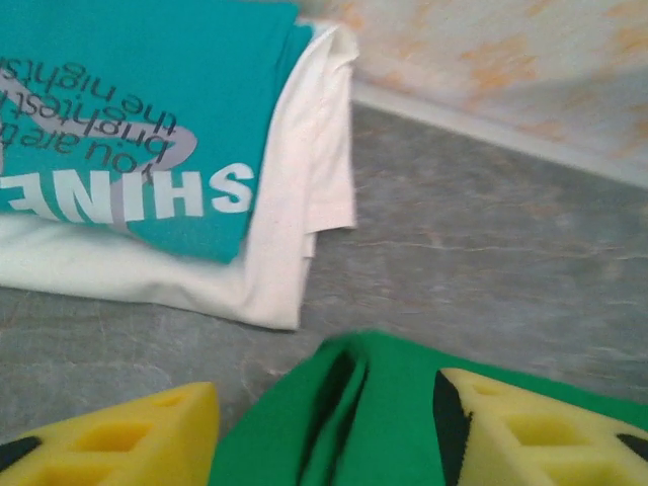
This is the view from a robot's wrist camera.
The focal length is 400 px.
From the camera, the point at (345, 30) is more distant than the point at (124, 64) by 0.05 metres.
distance from the point at (346, 129) to the folded teal t-shirt at (123, 101) is roughly 0.15 metres
The camera is separated from the folded teal t-shirt at (123, 101) by 0.25 metres.
Of the two, the point at (346, 129) and the green cloth at (385, 415), the farther is the point at (346, 129).
The distance between the camera and the point at (598, 333) comes out to 0.28 metres.
The point at (340, 435) is at a depth of 0.23 metres.
Between the point at (580, 199) and the point at (438, 353), the one more in the foreground is the point at (438, 353).
